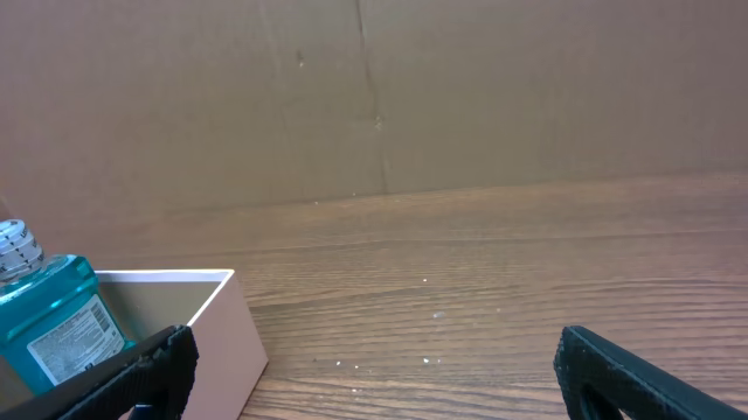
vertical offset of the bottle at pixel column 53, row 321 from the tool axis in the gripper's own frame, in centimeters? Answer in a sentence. The gripper's vertical error to the bottle at pixel column 53, row 321, expressed in its own frame, is 11.9 cm down.
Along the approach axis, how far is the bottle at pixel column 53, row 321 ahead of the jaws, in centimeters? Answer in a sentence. Counting only the direction the gripper points, the bottle at pixel column 53, row 321 is ahead of the jaw tips by 14.3 cm.
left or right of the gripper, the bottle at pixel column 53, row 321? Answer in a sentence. With the gripper as reference, the bottle at pixel column 53, row 321 sits to the left.
